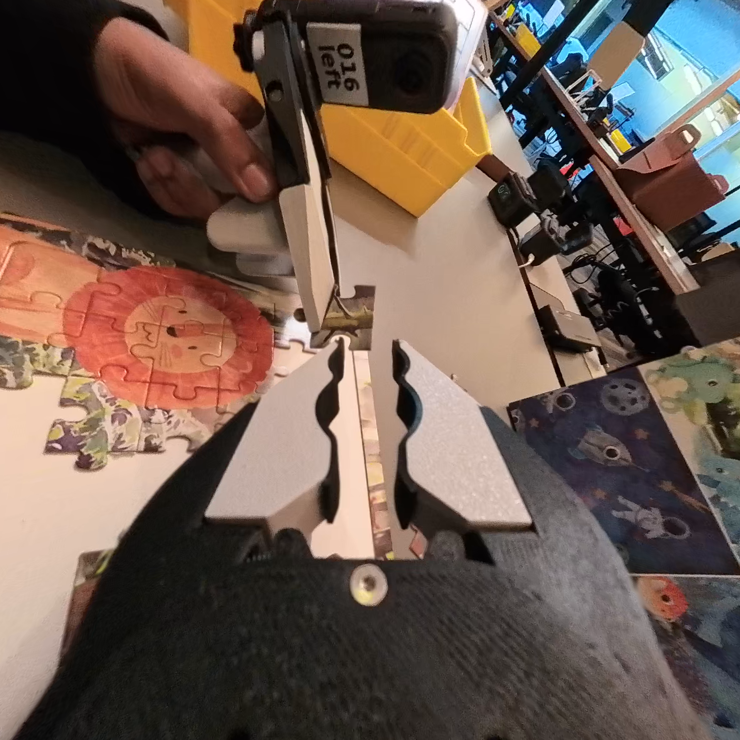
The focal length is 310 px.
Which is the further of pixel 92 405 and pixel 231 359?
pixel 231 359

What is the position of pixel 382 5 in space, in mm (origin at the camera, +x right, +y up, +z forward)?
(7, 188, 160)

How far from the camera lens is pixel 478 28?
1.351 ft

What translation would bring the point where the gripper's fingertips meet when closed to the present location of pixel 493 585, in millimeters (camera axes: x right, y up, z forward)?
(20, -49, -103)

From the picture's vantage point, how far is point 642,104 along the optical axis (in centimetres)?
491.5

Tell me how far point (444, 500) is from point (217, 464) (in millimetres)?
54

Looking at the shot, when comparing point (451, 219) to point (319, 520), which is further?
point (451, 219)

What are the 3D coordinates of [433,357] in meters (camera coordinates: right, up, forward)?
(0.059, 0.012, 0.291)

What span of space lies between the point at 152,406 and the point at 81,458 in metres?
0.033

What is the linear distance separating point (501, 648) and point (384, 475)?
17.0 centimetres

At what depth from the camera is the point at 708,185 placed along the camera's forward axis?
5.246 ft

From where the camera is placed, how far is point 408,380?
0.341ft

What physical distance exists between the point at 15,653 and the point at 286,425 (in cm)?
12.6

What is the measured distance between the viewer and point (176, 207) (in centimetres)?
18.5

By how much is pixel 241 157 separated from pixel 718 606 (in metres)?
0.387

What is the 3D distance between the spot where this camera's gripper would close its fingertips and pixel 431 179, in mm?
276

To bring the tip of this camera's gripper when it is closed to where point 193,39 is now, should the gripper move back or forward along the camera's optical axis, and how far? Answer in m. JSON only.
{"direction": "forward", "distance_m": 0.107}

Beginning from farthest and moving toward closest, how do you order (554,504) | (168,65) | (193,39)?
1. (193,39)
2. (168,65)
3. (554,504)

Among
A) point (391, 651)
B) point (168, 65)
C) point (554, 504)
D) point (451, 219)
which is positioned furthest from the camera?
point (451, 219)

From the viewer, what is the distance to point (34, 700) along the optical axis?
0.335 ft

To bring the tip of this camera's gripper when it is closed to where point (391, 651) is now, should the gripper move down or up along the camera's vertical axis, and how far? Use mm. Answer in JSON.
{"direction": "down", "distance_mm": 53}

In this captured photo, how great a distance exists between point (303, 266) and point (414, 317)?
6.86 inches

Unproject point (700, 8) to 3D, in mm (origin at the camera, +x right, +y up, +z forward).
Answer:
(4856, 5321, 4567)

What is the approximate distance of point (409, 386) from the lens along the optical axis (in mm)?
102

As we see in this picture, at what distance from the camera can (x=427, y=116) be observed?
0.288 meters

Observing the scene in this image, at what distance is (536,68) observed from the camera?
44.78 inches
